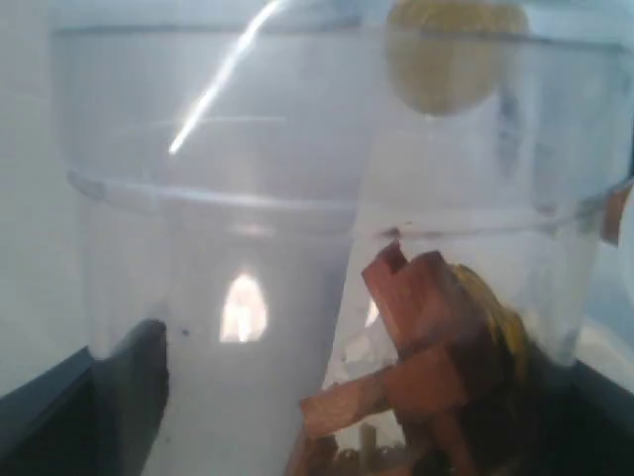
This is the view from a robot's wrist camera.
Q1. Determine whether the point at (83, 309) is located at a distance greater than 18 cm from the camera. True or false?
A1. true

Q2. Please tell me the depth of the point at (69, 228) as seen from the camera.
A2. 41.7 cm

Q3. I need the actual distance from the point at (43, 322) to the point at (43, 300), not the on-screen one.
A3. 1.7 cm

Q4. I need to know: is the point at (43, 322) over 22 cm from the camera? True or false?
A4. true

